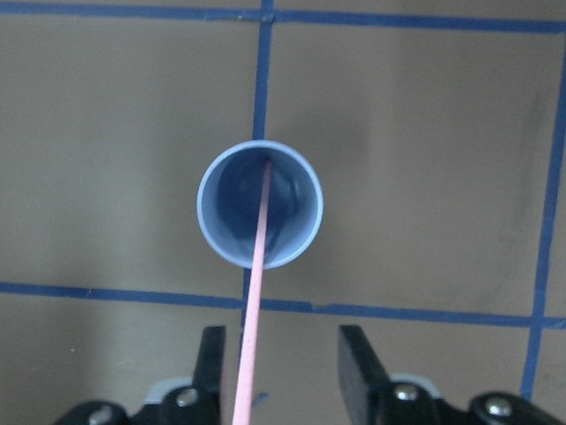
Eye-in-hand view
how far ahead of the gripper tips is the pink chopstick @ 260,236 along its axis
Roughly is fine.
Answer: Close to 6 inches.
